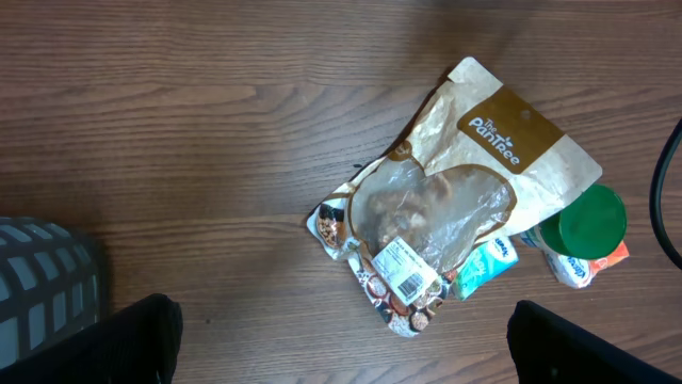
State the lateral offset of the white label sticker with respect to the gripper tips. Give it in mm.
Answer:
56 to the right
I need the distance between the fingertips and the green cap. Give it in mm.
Answer:
279
From where this photo was taken, how far away is the white label sticker? Give it in mm.
Answer:
291
